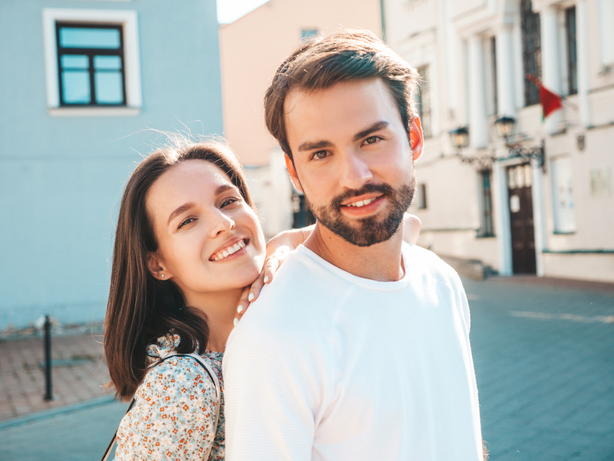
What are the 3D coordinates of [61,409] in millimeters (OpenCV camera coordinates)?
(-2699, 1958, 6695)

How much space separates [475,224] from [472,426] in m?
16.9

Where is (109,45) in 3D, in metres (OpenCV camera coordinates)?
(-3.85, -3.59, 11.88)

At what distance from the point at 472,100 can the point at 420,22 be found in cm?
362

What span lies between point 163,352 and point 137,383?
0.53ft

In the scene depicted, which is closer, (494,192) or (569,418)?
(569,418)

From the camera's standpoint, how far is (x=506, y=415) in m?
5.61

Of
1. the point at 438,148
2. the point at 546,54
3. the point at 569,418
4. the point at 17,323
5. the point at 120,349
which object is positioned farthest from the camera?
the point at 438,148

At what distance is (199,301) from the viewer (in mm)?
2340

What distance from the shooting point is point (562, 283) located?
14023mm

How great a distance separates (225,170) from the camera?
2.47 m

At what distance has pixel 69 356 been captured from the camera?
9.20 meters

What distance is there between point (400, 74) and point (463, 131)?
54.4 ft

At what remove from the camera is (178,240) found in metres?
2.18

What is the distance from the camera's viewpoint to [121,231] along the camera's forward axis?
2.30 m

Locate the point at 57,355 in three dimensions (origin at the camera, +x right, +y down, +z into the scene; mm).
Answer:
(-3810, 1902, 9305)

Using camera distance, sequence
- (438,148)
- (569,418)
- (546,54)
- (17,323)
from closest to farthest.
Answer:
(569,418)
(17,323)
(546,54)
(438,148)

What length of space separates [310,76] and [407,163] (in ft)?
1.28

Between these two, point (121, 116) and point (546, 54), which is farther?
point (546, 54)

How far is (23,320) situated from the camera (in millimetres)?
11359

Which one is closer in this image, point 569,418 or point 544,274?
point 569,418

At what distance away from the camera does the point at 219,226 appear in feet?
7.02

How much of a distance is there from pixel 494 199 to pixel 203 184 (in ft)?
53.5
